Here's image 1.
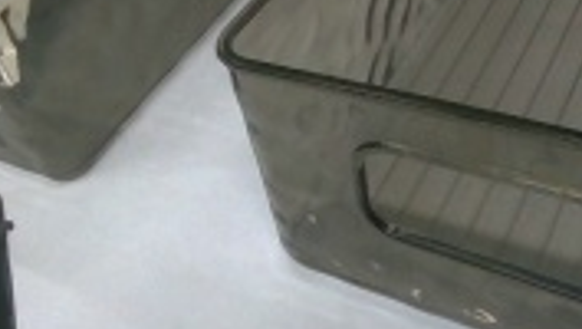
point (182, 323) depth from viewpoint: 20.4 centimetres
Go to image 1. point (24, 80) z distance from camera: 22.4 centimetres
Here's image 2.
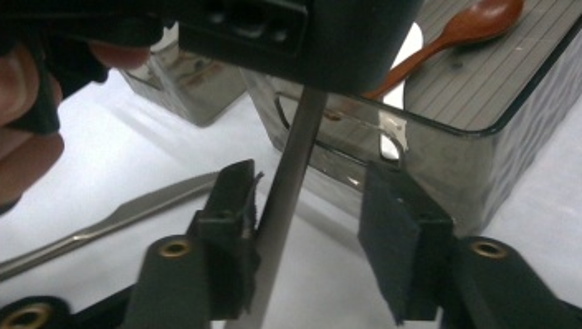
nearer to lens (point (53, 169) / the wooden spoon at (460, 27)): the wooden spoon at (460, 27)
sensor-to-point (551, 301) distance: 7.2 centimetres
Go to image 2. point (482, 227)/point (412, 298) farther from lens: point (482, 227)
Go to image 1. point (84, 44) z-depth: 24.1 centimetres
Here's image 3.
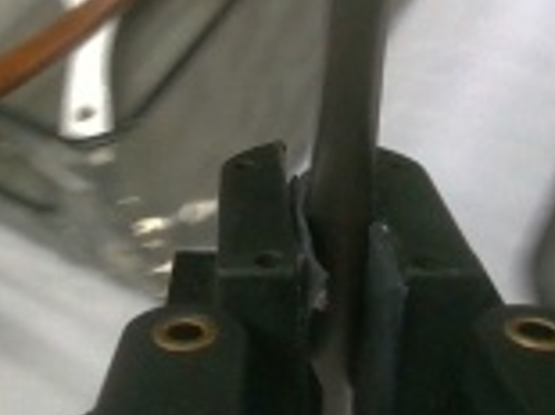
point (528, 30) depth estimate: 26.0 centimetres
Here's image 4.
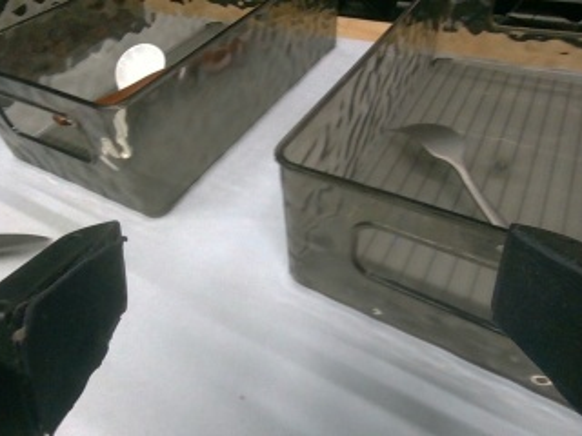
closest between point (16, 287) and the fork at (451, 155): point (16, 287)
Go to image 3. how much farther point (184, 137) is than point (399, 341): 10.2 centimetres
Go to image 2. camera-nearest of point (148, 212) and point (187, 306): point (187, 306)
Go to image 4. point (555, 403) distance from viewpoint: 15.4 centimetres
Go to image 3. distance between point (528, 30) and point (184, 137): 14.0 centimetres
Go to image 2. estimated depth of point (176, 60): 27.1 centimetres
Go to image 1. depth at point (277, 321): 20.0 centimetres
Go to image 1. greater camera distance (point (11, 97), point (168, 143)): point (168, 143)
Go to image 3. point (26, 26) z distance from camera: 30.9 centimetres
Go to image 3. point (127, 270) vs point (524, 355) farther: point (127, 270)
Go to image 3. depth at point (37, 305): 22.9 centimetres
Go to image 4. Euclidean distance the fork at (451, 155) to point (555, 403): 12.4 centimetres
